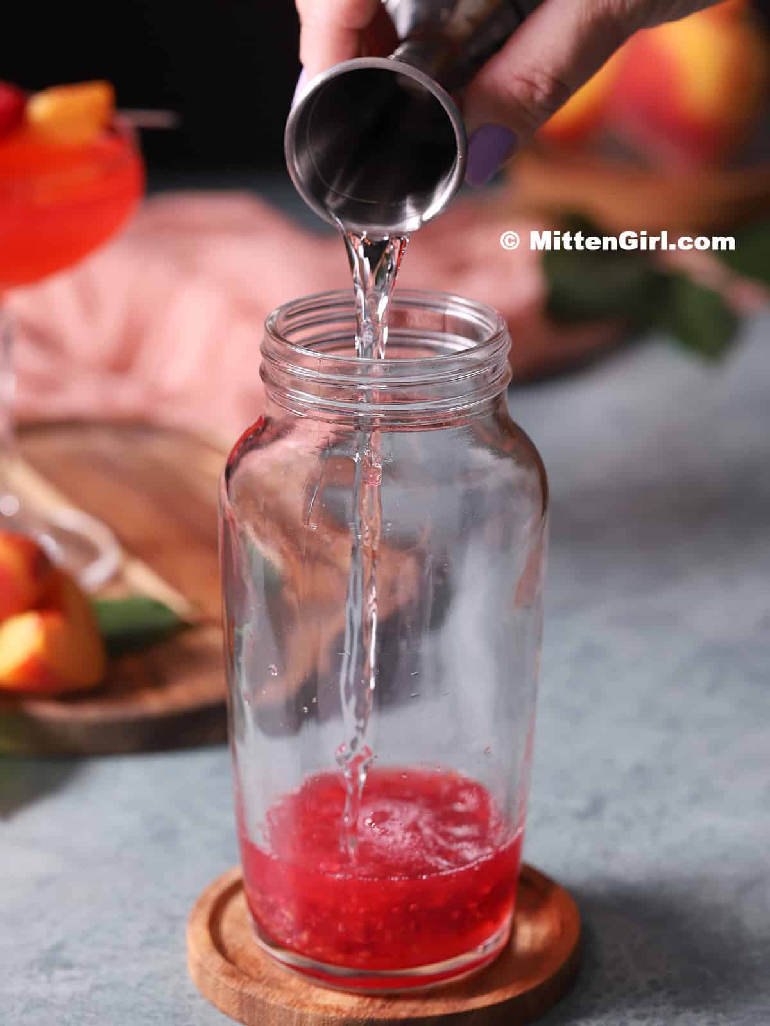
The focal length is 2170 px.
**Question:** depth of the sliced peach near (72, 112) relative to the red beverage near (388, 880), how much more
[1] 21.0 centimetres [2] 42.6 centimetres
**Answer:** 1

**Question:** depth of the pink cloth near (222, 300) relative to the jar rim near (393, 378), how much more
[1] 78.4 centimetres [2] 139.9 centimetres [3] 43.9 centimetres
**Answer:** 3

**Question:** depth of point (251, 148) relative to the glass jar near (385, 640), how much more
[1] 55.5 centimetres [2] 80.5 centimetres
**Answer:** 2

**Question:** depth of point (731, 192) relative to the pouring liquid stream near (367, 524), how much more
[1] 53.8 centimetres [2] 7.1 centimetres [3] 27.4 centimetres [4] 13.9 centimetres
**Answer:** 1

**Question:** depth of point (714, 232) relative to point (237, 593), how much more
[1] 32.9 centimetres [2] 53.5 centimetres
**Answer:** 2

